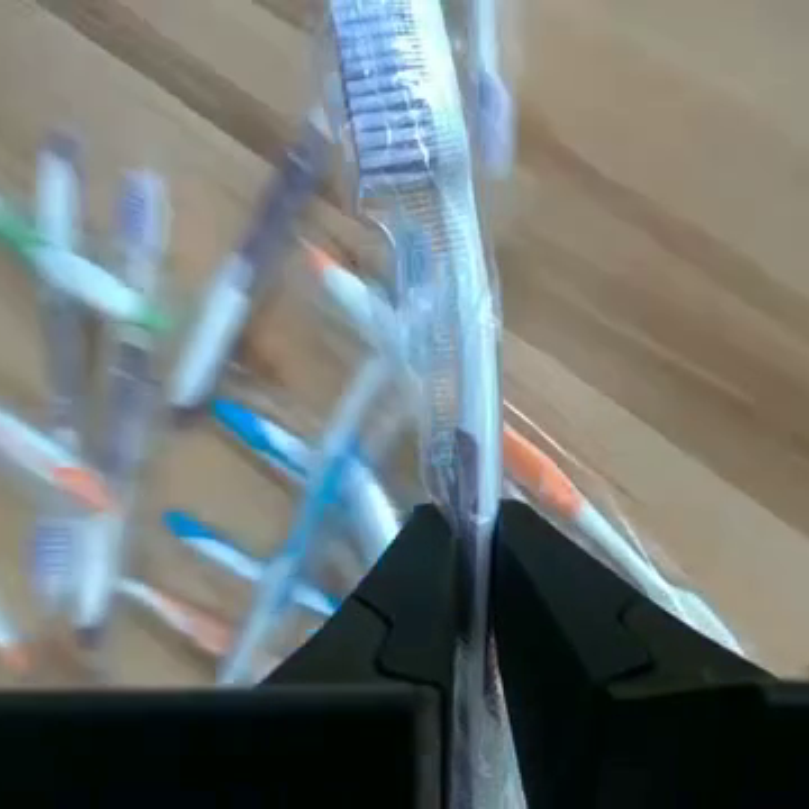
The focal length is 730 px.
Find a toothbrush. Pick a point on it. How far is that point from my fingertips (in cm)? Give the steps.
Where the fingertips would meet: at (481, 527), depth: about 10.9 cm
Toothbrush: at (248, 268), depth: about 26.3 cm
Forward = object depth - fingertip depth = 26.3 - 10.9 = 15.4 cm
Right of the fingertips: about -6.9 cm
Down from the fingertips: about -6.7 cm
Distance = sqrt(forward^2 + right^2 + down^2) = sqrt(15.4^2 + (-6.9)^2 + (-6.7)^2) = 18.2 cm
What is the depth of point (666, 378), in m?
0.208
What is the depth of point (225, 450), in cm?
26.9
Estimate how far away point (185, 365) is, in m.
0.272
